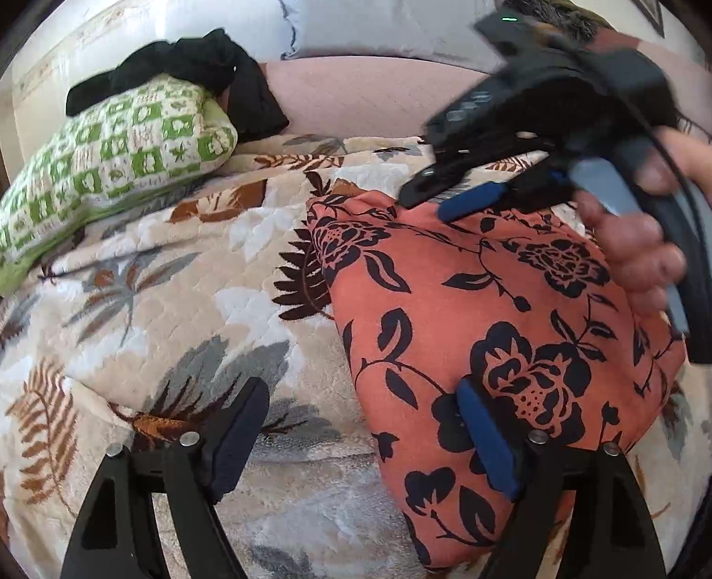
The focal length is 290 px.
Query: Which one is closer up, the spot at pixel (x=276, y=109) or the spot at pixel (x=415, y=355)?
Result: spot at pixel (x=415, y=355)
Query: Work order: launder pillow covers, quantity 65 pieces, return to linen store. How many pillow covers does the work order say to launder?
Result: The work order says to launder 65 pieces.
Query: The spot at pixel (x=135, y=276) or the pink bolster at pixel (x=352, y=95), which one's closer?
Result: spot at pixel (x=135, y=276)
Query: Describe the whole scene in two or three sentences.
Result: A coral-red piece of fabric with a black floral print lies on a cream blanket patterned with brown and grey leaves. A hand on the right holds a black gripper with blue pads at the fabric's top edge, while the jaws of another gripper are visible at the bottom. Behind them are a green and white pillow, a crumpled black cloth, a pale pillow and a long pink cushion.
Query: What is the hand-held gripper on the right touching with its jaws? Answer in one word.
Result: Fabric
Query: How far off is the pink bolster at pixel (x=352, y=95) from the leaf-patterned blanket at pixel (x=175, y=301) in cm?
Result: 45.6
Query: Given the spot at pixel (x=519, y=514) and the leaf-patterned blanket at pixel (x=175, y=301), return the one closer to the camera.
Result: spot at pixel (x=519, y=514)
